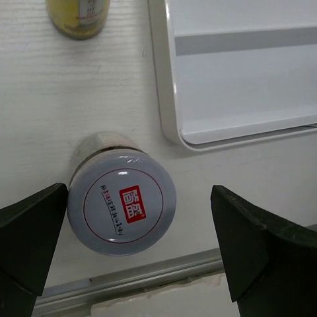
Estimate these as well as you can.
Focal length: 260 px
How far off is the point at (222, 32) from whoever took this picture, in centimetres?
About 23 centimetres.

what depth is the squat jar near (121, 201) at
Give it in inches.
Roughly 5 inches from the viewpoint.

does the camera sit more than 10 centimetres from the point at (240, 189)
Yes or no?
yes

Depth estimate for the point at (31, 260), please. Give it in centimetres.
The depth is 10 centimetres.

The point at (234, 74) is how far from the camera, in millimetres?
About 241 millimetres.

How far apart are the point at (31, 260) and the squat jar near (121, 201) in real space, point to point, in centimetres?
Around 5 centimetres.

